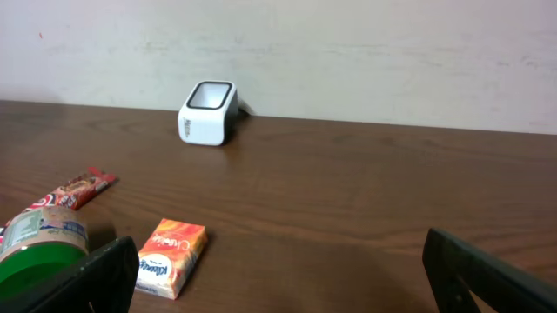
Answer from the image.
The width across the tissue pack @ (171, 256) works out to 0.054 m.
Measured in 3D, the distance from the scanner @ (209, 113) to the tissue pack @ (171, 256) is 0.281 m.
